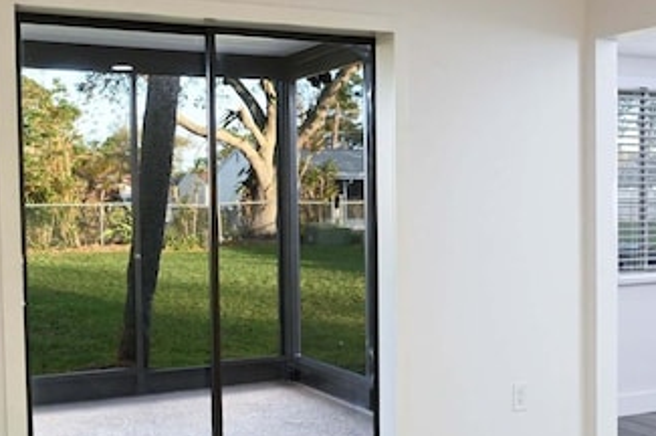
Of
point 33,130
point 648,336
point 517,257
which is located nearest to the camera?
point 33,130

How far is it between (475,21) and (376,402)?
1800mm

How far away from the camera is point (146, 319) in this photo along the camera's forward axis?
4129mm

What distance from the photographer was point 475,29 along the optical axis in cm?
447

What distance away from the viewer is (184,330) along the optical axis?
13.7ft

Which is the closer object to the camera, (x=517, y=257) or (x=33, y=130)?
(x=33, y=130)

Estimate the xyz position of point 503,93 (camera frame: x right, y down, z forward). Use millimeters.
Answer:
(815, -575, 4525)

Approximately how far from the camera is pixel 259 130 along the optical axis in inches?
168

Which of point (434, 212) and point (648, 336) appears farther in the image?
point (648, 336)

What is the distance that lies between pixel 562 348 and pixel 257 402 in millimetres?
1508

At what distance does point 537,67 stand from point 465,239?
35.5 inches

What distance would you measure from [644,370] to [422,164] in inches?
106

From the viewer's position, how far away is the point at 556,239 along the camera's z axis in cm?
468

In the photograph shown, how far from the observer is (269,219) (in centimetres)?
429

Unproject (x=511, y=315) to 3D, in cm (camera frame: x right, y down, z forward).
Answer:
(86, 46, 456)

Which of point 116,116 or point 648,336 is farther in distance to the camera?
point 648,336

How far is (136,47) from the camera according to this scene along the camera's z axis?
402 centimetres

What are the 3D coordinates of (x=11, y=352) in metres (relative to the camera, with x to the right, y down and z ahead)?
(-1.13, 0.48, 3.63)

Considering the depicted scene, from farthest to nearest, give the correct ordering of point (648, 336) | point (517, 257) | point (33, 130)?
point (648, 336) → point (517, 257) → point (33, 130)

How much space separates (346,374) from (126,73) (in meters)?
1.64

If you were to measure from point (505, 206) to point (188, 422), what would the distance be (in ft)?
5.65

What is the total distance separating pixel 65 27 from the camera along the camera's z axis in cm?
388

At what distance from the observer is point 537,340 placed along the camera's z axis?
4636mm
